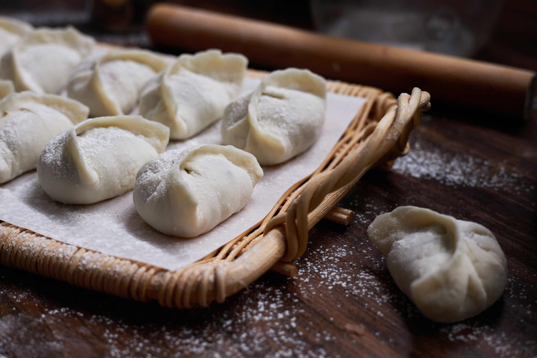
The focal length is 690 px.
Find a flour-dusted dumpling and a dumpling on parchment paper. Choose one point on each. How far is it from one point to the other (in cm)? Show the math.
Flour-dusted dumpling: pixel (441, 262), depth: about 29.6 cm
Dumpling on parchment paper: pixel (195, 188), depth: about 32.2 cm
Gap across the image: about 11.3 cm
Depth gap = 32.2 - 29.6 = 2.6 cm
Straight-line distance = sqrt(gap across the image^2 + depth gap^2) = sqrt(11.3^2 + 2.6^2) = 11.6 cm
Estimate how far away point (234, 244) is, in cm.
32.6
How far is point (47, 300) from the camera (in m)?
0.311
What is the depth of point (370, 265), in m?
0.329
